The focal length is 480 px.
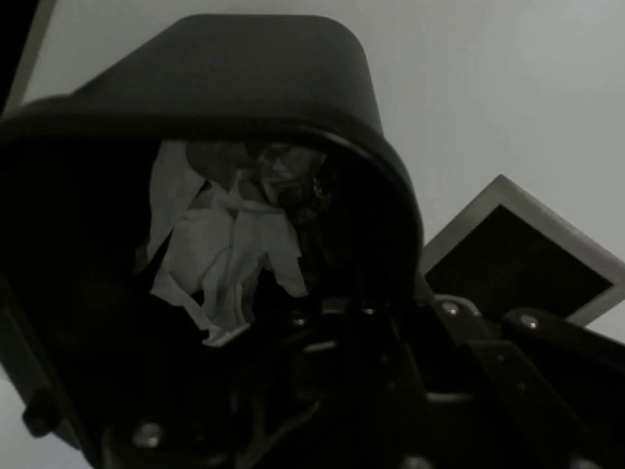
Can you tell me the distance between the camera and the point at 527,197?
0.354 metres

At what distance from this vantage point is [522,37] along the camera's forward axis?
0.967 feet

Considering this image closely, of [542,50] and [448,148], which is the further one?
[448,148]

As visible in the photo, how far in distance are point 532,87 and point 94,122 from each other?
0.929 ft

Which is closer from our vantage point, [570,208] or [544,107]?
[544,107]

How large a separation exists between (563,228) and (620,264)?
60mm

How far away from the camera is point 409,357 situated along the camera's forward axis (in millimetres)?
101

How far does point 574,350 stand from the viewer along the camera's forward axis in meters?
0.112

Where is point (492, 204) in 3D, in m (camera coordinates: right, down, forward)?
(0.133, -0.022, 0.360)

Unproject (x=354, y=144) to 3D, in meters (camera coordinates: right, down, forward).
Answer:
(0.009, -0.020, 0.109)

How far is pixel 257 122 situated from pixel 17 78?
0.989 feet

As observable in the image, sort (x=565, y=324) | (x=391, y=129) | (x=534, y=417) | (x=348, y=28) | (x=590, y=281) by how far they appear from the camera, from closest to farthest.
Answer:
(x=534, y=417)
(x=565, y=324)
(x=348, y=28)
(x=391, y=129)
(x=590, y=281)

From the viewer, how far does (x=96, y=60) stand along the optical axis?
316 mm

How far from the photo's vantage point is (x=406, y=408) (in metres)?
0.084

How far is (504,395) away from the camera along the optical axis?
8.9 cm

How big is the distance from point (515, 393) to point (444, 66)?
26.0 centimetres

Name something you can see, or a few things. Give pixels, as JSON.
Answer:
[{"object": "bin", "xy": [252, 72]}]

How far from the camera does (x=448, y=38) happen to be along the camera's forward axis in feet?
0.976
